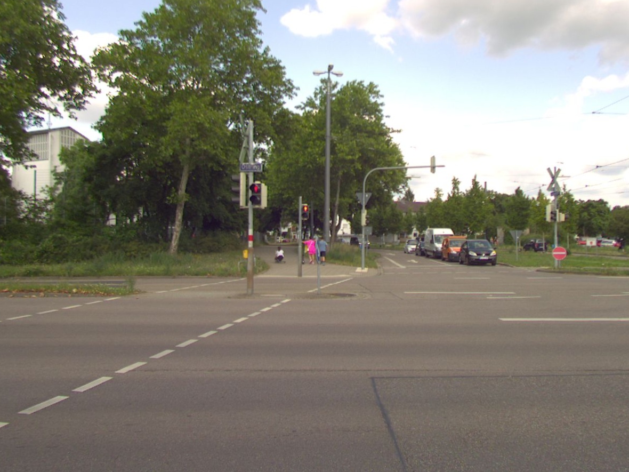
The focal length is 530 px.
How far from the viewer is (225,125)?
2346 cm

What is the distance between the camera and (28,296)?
12826 mm

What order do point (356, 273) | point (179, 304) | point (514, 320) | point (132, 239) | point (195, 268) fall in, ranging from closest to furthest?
point (514, 320), point (179, 304), point (195, 268), point (356, 273), point (132, 239)

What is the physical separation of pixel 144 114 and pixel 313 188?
28.1 metres

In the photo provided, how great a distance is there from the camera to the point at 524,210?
6044 centimetres

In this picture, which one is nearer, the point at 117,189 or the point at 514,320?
the point at 514,320

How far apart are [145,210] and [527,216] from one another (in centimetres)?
4223

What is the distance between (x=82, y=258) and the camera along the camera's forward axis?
27975 mm

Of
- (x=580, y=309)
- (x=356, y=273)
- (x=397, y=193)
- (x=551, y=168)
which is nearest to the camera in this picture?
(x=580, y=309)

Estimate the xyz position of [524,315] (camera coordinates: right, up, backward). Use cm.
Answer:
(394, -144, -1000)

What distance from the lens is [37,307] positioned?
11.0 metres

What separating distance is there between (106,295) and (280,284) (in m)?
6.92

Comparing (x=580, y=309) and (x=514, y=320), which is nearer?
(x=514, y=320)

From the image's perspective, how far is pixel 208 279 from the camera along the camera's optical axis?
21130mm

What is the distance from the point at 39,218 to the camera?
32.5 m

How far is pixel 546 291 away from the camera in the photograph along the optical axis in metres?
15.0

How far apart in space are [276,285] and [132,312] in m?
7.97

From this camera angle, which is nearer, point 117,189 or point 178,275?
point 178,275

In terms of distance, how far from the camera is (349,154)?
121 feet

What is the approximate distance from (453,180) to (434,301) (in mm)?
42755

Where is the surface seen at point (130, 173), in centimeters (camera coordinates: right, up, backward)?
(-1138, 376, -3281)

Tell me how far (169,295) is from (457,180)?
4391 cm

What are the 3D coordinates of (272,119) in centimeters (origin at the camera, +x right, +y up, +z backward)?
(-224, 610, -2843)
